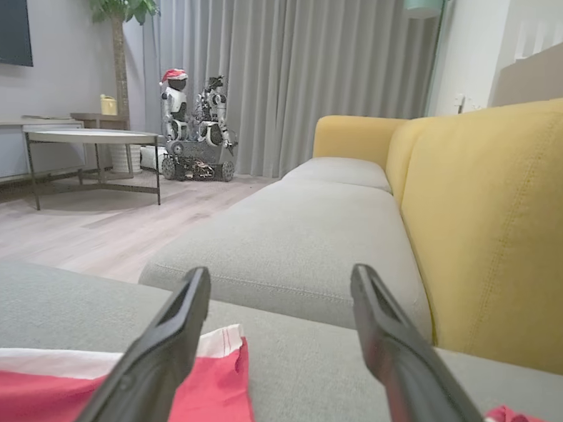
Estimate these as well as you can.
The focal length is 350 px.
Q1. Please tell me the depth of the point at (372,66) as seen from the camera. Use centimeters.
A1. 349.6 centimeters

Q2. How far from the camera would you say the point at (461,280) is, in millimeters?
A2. 546 millimeters

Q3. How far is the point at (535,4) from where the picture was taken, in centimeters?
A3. 149.9 centimeters

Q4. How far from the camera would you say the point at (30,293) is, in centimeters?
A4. 45.0 centimeters

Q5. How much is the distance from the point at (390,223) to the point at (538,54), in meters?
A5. 0.803 meters

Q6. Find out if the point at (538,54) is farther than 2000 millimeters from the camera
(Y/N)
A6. N

